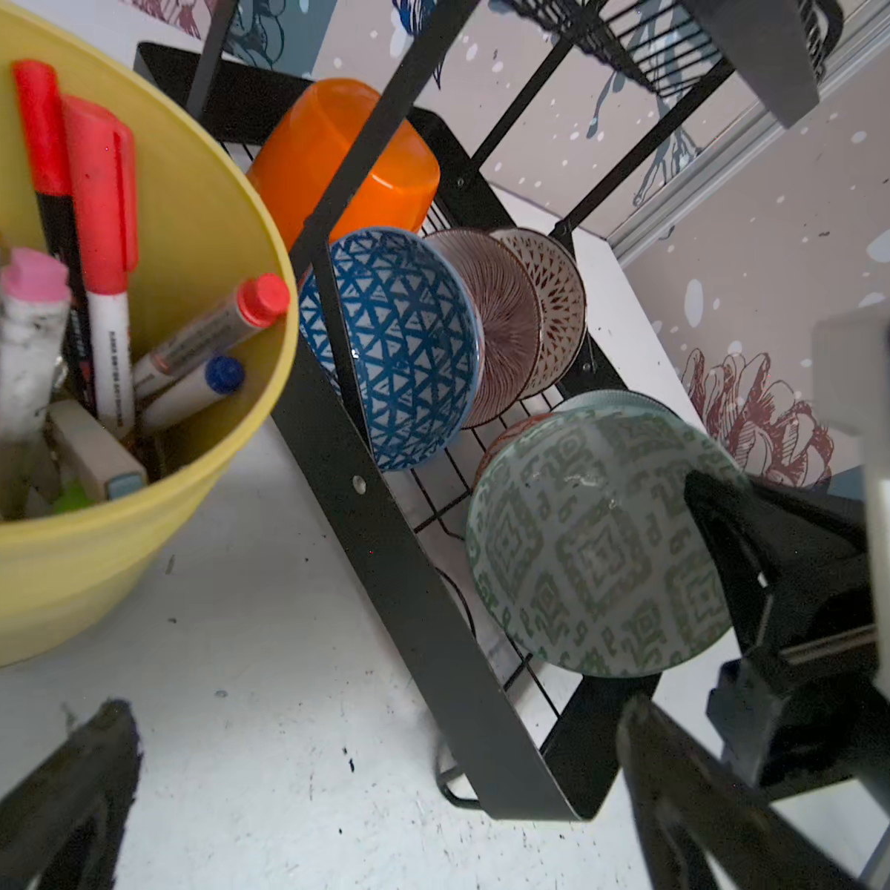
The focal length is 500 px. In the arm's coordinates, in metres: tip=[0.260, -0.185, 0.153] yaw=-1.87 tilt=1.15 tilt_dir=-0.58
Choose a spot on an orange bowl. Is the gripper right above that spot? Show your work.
Orange bowl: pixel (307, 146)
Going straight down, the gripper lands at: (174, 768)
Gap right in the picture ≈ -0.009 m, after correcting for the viewing angle (in raw pixels, the point is right of the landing spot)
Gap up in the picture ≈ 0.268 m
Picture right, in the arm's axes = (cos(yaw), sin(yaw)) = (cos(-1.87), sin(-1.87)) = (-0.295, -0.956)
Picture up, in the arm's axes = (-sin(yaw), cos(yaw)) = (0.956, -0.295)
Move = gap right × picture right + gap up × picture up = -0.009 × (-0.295, -0.956) + 0.268 × (0.956, -0.295) = (0.259, -0.070) m
Goal = tip + move = (0.260, -0.185) + (0.259, -0.070) = (0.519, -0.255) m
Distance to move = √(0.259² + (-0.070)²) = 0.268 m
Lined up (within 0.02 m)? 0.268 ≥ 0.02, so no
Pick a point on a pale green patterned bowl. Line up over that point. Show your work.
Pale green patterned bowl: pixel (594, 569)
Going straight down, the gripper lands at: (174, 768)
Gap right in the picture ≈ 0.176 m
Gap up in the picture ≈ 0.081 m
Picture right, in the arm's axes = (cos(yaw), sin(yaw)) = (cos(-1.87), sin(-1.87)) = (-0.295, -0.956)
Picture up, in the arm's axes = (-sin(yaw), cos(yaw)) = (0.956, -0.295)
Move = gap right × picture right + gap up × picture up = 0.176 × (-0.295, -0.956) + 0.081 × (0.956, -0.295) = (0.026, -0.192) m
Goal = tip + move = (0.260, -0.185) + (0.026, -0.192) = (0.286, -0.377) m
Distance to move = √(0.026² + (-0.192)²) = 0.194 m
Lined up to begin with (within 0.02 m)? 0.194 ≥ 0.02, so no
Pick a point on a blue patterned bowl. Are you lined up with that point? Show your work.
Blue patterned bowl: pixel (411, 320)
Going straight down, the gripper lands at: (174, 768)
Gap right in the picture ≈ 0.058 m
Gap up in the picture ≈ 0.181 m
Picture right, in the arm's axes = (cos(yaw), sin(yaw)) = (cos(-1.87), sin(-1.87)) = (-0.295, -0.956)
Picture up, in the arm's axes = (-sin(yaw), cos(yaw)) = (0.956, -0.295)
Move = gap right × picture right + gap up × picture up = 0.058 × (-0.295, -0.956) + 0.181 × (0.956, -0.295) = (0.156, -0.109) m
Goal = tip + move = (0.260, -0.185) + (0.156, -0.109) = (0.416, -0.294) m
Distance to move = √(0.156² + (-0.109)²) = 0.190 m
Lined up (within 0.02 m)? 0.190 ≥ 0.02, so no
